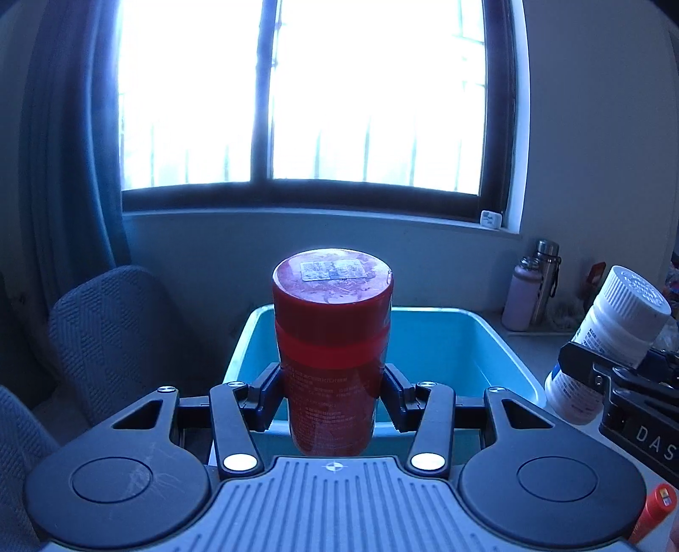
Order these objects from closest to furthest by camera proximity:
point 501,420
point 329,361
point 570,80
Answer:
point 501,420
point 329,361
point 570,80

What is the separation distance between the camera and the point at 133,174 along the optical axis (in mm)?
870

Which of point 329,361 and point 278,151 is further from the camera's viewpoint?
point 278,151

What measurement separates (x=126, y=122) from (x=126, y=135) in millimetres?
49

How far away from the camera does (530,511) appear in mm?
40

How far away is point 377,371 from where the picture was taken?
0.378 ft

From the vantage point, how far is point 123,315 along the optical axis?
2.101 feet

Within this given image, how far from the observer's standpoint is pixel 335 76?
2.480 ft

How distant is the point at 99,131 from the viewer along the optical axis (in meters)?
0.580

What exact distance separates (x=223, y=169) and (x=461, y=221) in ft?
2.320

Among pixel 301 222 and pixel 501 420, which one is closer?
pixel 501 420

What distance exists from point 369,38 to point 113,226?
90.3 centimetres

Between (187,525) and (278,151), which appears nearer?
(187,525)

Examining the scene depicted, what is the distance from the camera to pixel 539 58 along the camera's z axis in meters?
0.554

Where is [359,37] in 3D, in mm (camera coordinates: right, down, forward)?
(65, -739, 701)

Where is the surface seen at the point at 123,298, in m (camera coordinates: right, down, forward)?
(-0.517, 0.013, 0.651)

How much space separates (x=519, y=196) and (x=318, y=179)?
1.860ft

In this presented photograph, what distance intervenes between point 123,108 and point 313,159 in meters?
0.717

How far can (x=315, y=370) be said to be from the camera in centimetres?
10.6

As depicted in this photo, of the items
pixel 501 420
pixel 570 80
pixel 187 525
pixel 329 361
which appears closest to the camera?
pixel 187 525

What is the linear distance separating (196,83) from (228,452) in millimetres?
1053

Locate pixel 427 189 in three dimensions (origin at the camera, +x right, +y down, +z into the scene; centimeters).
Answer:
(26.0, -29.9, 86.3)

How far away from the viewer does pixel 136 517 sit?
1.48 inches
